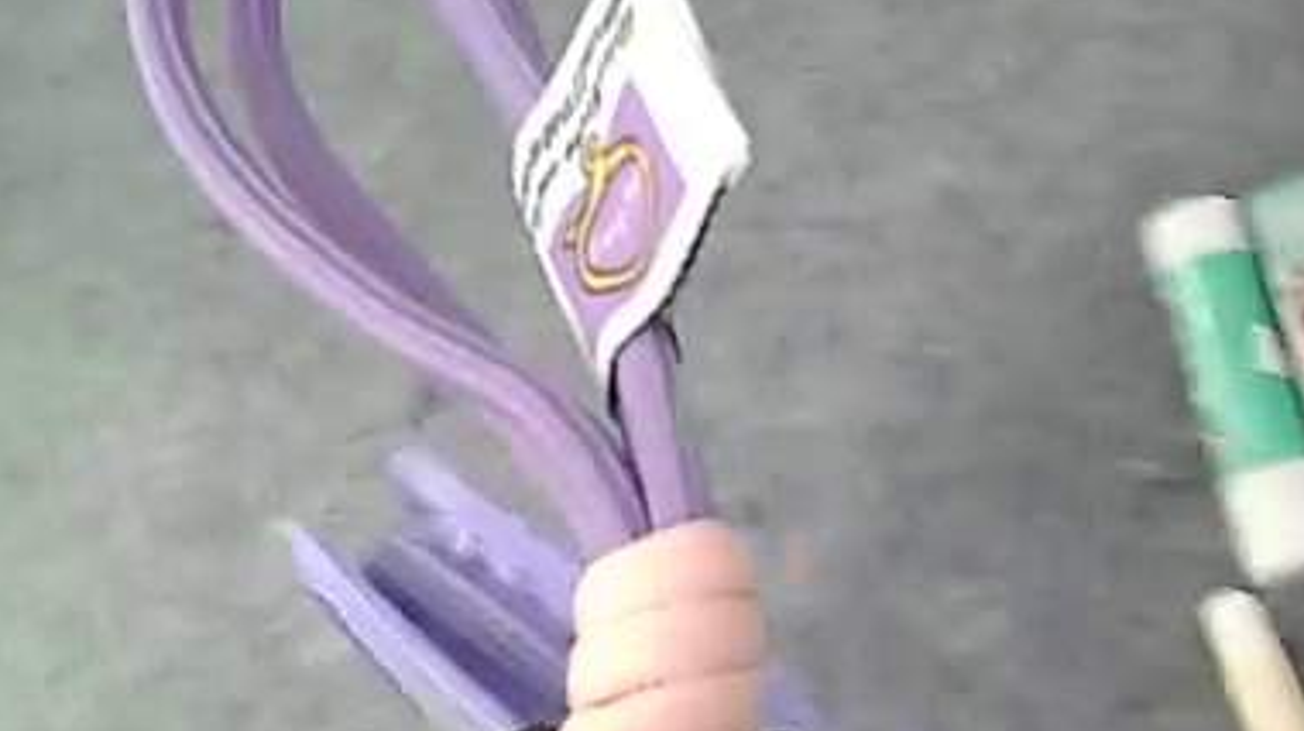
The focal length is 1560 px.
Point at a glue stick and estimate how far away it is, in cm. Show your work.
Pixel: (1274, 485)
Edges: (1180, 205), (1303, 576)
Span in pixels = √((1303 - 1180)² + (576 - 205)²) = 391 px
Actual span ≈ 7.7 cm
Depth = focal length · actual span / span in pixels = 1560 · 7.7 / 391 = 30.7 cm
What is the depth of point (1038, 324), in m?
0.341
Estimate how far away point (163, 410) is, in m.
0.413
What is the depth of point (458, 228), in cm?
41.1
